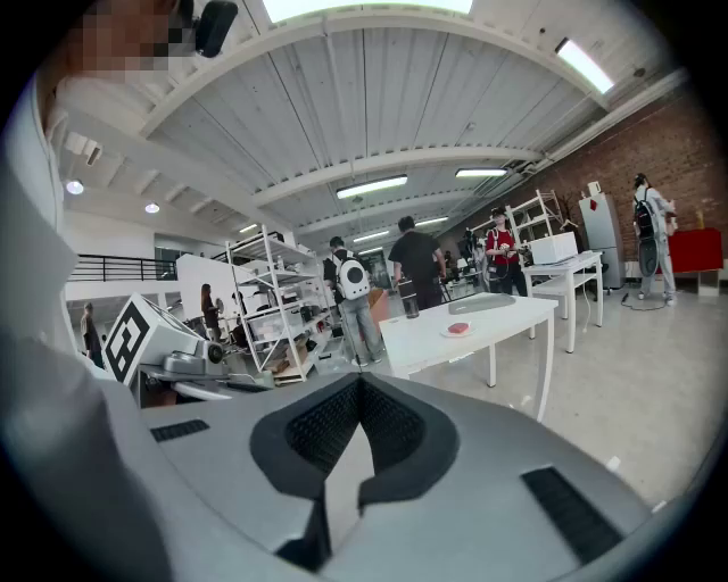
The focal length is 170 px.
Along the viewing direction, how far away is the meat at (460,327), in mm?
Close to 600mm.
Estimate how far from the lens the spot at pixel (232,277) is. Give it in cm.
Depth: 182.6cm.
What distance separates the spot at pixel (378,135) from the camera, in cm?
Estimated at 183.4cm.
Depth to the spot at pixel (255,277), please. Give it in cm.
183.2cm or so.
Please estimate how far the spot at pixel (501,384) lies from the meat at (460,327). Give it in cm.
roughly 103.5cm
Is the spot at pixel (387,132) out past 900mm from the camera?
Yes
